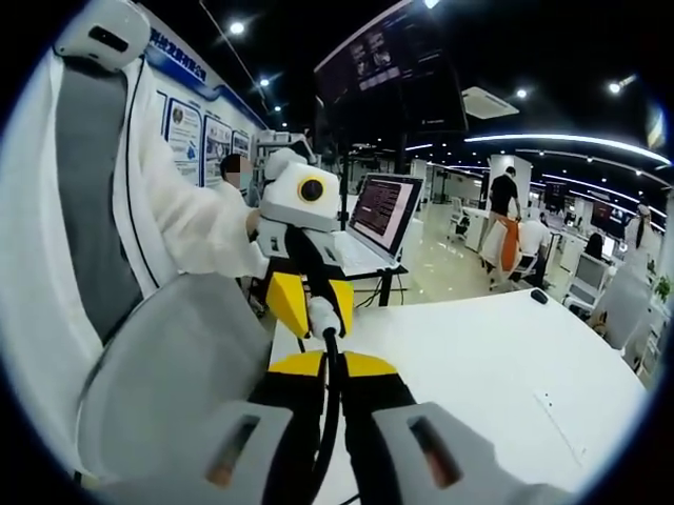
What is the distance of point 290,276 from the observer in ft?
0.528

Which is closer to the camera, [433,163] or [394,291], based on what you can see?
[394,291]

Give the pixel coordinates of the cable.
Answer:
[332, 400]

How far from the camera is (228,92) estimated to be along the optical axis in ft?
7.142

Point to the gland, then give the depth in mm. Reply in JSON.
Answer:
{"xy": [323, 314], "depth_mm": 143}

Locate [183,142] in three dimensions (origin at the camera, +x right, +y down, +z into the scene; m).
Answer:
(-1.517, -1.091, 1.599)

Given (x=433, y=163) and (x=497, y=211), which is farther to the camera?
(x=433, y=163)

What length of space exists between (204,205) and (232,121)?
3.269 meters

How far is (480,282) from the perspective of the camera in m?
2.502

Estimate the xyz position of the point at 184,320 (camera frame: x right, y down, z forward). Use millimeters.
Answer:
(-234, 104, 270)

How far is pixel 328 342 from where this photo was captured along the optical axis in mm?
126

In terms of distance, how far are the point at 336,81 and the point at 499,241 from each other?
94.43 inches

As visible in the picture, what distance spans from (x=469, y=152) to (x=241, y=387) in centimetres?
619.7

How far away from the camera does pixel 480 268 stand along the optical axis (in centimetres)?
292.2

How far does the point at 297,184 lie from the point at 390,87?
0.444 metres

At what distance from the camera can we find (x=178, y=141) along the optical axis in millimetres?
1508

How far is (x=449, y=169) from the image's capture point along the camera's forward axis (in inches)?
193.74

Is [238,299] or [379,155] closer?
[238,299]

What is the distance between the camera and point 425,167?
5.044 meters
